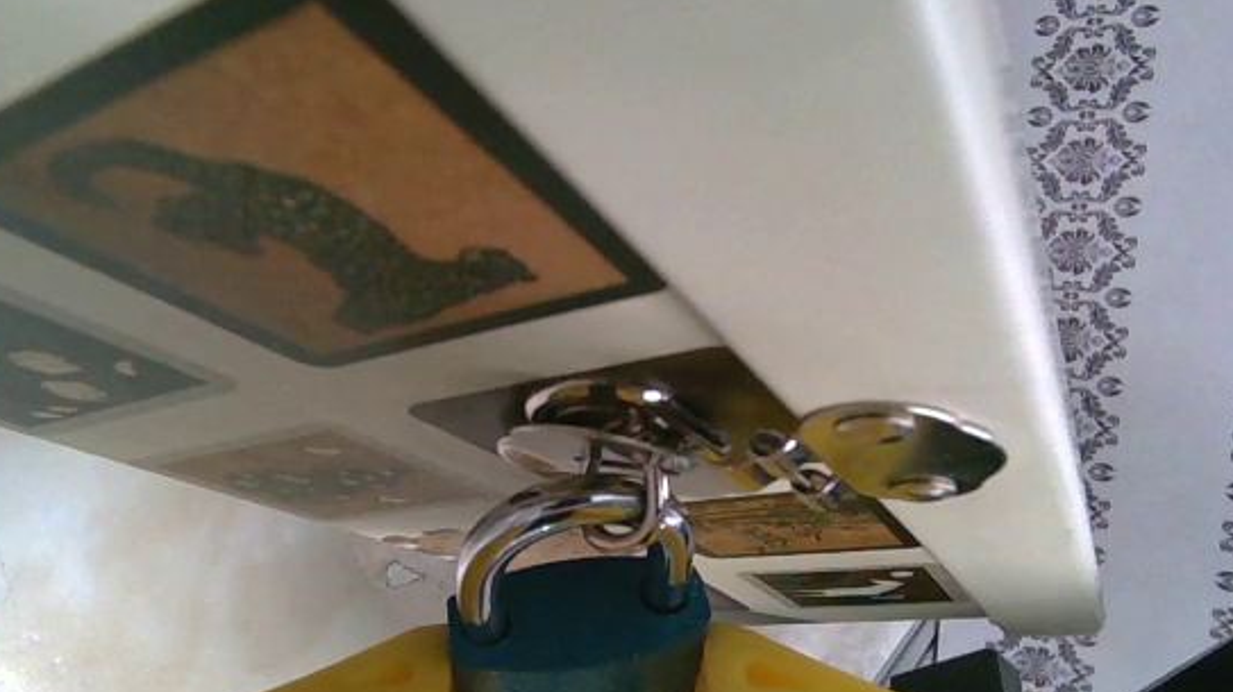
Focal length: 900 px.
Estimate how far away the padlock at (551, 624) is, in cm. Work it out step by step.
True span ~ 2.5 cm
Edges: (451, 636), (708, 606)
Span in pixels = sqrt((708 - 451)**2 + (636 - 606)**2) = 259 px
Distance from the camera = focal length * true span / span in pixels = 900 * 2.5 / 259 = 8.7 cm
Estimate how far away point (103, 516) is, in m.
0.138
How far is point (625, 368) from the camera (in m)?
0.074
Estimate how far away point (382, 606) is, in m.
0.189
